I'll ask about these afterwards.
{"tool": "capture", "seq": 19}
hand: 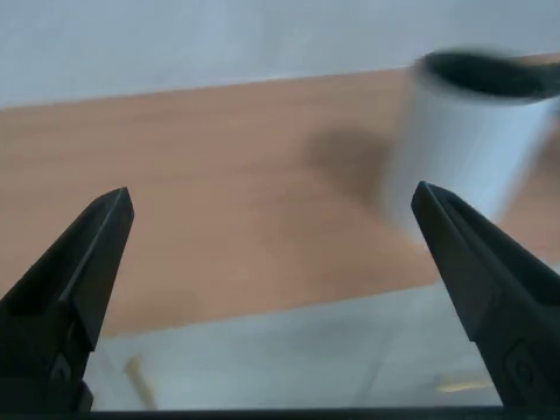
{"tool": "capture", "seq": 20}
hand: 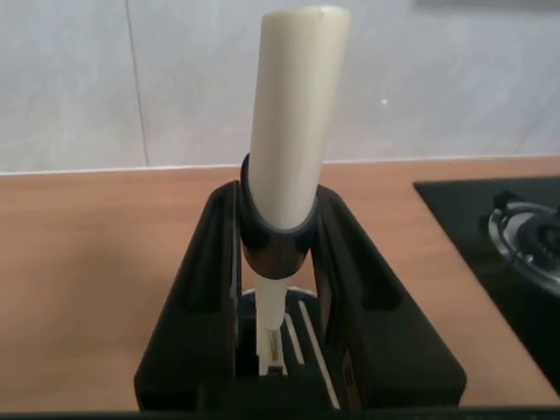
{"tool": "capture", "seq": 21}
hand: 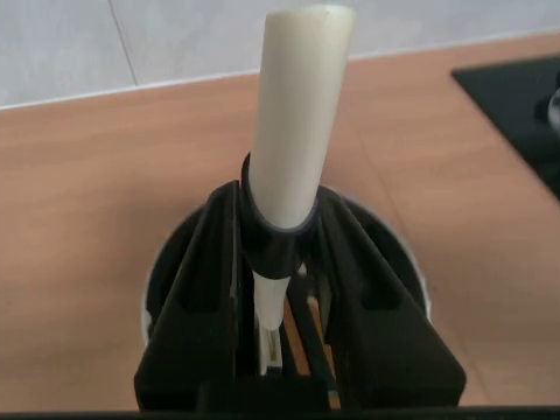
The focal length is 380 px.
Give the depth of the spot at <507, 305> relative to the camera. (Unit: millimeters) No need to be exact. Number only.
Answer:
417
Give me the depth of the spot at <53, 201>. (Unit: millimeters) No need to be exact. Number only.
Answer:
433
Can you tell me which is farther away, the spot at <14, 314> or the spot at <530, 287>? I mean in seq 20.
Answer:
spot at <530, 287>
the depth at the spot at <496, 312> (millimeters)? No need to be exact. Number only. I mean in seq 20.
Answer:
562
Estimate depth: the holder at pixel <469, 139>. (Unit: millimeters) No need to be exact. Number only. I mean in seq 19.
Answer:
405
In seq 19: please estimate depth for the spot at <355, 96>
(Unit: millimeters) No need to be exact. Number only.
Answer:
774
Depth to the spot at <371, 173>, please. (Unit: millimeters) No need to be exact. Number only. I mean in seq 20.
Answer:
731
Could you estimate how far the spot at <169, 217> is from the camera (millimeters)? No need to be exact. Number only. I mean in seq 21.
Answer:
435
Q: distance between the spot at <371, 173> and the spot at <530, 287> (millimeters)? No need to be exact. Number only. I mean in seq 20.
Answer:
305
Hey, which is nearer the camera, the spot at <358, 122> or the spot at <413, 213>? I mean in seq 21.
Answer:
spot at <413, 213>
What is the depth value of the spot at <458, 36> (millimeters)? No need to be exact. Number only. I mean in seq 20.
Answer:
635
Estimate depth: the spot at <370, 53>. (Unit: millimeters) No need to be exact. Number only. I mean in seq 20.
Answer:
615
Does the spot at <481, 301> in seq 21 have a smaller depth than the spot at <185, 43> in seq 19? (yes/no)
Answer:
yes
